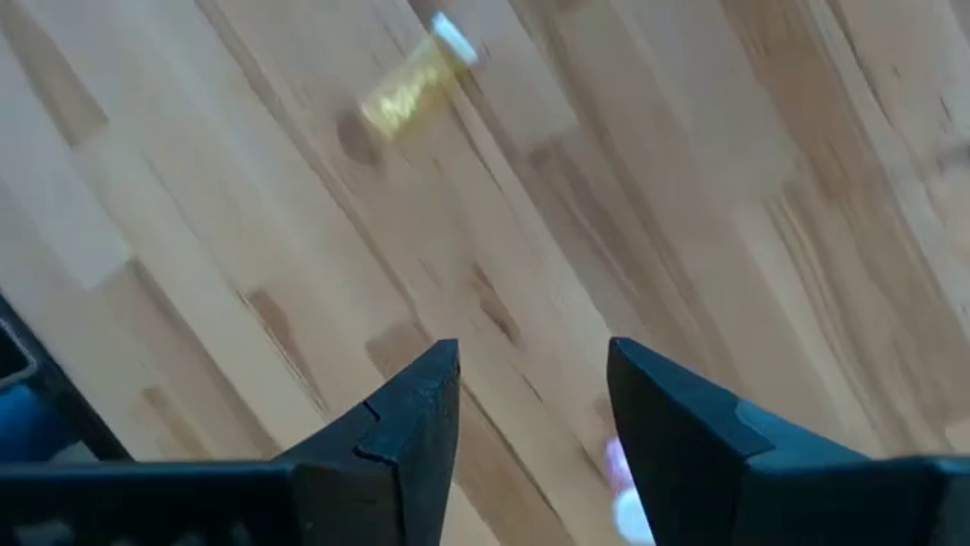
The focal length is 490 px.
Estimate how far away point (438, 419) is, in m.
0.078
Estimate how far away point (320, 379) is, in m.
0.301
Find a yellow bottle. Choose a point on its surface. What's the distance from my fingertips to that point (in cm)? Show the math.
Where the fingertips would meet: at (542, 357), depth ≈ 10.9 cm
Yellow bottle: at (409, 84), depth ≈ 26.1 cm
Ahead = object depth − fingertip depth = 26.1 − 10.9 = 15.2 cm
Right of the fingertips ≈ -5.6 cm
Down from the fingertips ≈ -12.0 cm
Total distance = √(ahead² + right² + down²) = √(15.2² + (-5.6)² + (-12.0)²) = 20.2 cm
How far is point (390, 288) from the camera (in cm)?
28.6
